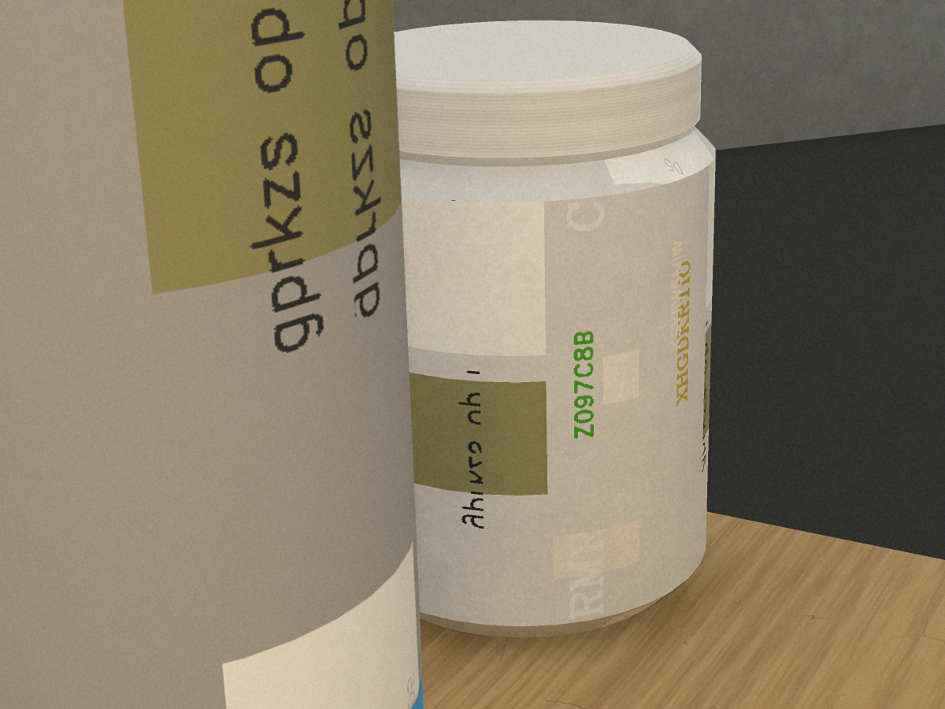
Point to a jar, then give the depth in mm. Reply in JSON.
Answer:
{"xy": [555, 319], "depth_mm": 282}

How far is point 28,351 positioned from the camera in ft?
0.549

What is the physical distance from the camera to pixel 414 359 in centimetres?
29.0

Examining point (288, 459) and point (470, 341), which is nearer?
point (288, 459)

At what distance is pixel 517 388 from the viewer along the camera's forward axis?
28.6 cm

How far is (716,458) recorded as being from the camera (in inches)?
89.38

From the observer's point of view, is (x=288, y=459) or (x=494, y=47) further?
(x=494, y=47)

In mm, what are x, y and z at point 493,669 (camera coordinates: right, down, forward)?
(4, 59, 300)

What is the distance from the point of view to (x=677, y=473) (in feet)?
1.005

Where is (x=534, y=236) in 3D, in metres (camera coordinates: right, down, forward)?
(0.011, -0.020, 0.276)

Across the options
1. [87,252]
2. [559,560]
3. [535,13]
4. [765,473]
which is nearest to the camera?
[87,252]

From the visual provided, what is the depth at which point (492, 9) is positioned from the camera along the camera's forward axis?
3714 millimetres

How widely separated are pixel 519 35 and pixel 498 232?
2.24 inches

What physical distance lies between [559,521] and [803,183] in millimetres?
3501

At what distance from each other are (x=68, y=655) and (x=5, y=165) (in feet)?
0.183

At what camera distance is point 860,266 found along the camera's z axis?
3.090m

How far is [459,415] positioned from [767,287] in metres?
2.757

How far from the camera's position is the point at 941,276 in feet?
9.911
